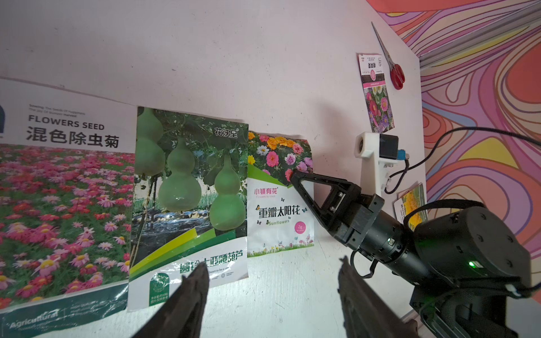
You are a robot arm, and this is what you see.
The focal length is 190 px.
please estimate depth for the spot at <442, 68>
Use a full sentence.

The z-distance from the camera to the spot at <442, 68> is 64.8 cm.

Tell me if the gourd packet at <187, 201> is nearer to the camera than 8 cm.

No

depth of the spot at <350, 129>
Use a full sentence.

The spot at <350, 129> appears at a camera distance of 37.4 cm.

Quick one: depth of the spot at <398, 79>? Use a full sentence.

From where the picture was taken, the spot at <398, 79> is about 50.6 cm away.

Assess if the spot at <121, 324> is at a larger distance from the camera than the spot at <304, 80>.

No

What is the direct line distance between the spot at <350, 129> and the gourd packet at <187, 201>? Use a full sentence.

Measured in 3D, the distance from the spot at <350, 129> to the gourd packet at <187, 201> is 31.9 cm.

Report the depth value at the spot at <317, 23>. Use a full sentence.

In camera coordinates, the spot at <317, 23> has a depth of 33.9 cm.

